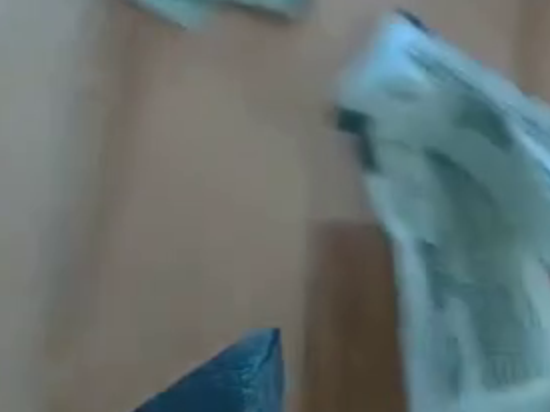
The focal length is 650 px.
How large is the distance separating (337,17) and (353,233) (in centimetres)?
4.2

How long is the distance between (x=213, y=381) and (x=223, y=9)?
76 millimetres

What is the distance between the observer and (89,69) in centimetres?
13.3

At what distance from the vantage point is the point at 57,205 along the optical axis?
13.1 centimetres

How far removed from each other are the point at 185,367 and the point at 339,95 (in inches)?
2.32

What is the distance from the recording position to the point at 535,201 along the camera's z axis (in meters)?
0.107

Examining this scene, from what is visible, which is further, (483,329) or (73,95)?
(73,95)

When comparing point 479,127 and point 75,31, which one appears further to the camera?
point 75,31

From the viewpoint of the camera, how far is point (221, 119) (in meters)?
0.129

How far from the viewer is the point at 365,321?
12.0 cm

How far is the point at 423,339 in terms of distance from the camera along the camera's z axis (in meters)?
0.114

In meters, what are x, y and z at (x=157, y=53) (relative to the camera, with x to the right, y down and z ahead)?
(-0.022, -0.029, 0.132)

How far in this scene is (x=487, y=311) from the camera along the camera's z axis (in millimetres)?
111

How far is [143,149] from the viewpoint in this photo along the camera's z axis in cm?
13.0

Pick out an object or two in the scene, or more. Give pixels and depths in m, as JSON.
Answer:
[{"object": "crumpled green-and-white sachet", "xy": [493, 263], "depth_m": 0.111}]

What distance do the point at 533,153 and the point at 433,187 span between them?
0.019m

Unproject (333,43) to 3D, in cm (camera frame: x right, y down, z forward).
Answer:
(1.2, -3.1, 12.8)
